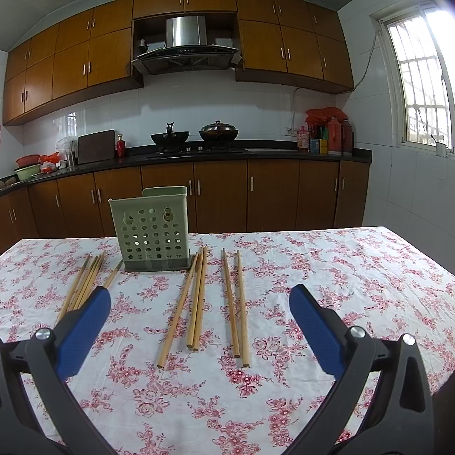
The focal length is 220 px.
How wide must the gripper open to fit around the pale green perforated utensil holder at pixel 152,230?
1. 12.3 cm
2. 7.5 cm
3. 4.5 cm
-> 1
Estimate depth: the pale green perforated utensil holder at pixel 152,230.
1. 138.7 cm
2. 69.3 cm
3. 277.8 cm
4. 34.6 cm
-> 4
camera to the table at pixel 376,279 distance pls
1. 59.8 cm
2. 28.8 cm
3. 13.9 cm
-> 2
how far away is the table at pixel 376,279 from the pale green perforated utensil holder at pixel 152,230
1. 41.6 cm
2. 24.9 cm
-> 1
